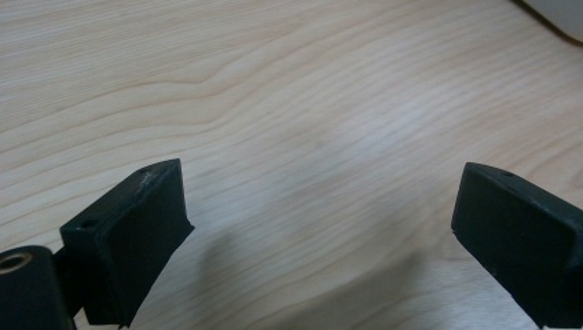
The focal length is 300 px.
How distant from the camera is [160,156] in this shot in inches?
5.08

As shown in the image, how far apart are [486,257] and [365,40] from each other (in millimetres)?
125

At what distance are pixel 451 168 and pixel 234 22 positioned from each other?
0.136 metres

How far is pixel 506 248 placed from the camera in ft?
0.224

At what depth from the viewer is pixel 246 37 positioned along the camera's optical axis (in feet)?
0.534

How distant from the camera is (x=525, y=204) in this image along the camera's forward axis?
2.46 inches

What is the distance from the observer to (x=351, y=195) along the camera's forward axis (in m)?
0.120

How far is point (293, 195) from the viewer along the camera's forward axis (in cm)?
12.0

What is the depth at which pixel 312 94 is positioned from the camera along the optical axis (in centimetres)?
14.4

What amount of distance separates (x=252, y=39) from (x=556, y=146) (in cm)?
15.3

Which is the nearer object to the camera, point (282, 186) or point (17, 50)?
point (282, 186)

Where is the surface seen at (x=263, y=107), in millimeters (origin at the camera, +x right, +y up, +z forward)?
(-13, 27, 141)

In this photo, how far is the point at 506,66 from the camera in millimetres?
150

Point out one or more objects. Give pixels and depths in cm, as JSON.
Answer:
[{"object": "pale wooden desk", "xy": [289, 103], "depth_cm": 14.2}]

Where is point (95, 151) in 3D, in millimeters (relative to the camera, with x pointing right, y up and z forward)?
(-86, 6, 130)

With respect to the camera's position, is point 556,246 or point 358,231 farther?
point 358,231

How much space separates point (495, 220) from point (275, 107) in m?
0.098

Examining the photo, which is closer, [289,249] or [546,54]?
[289,249]
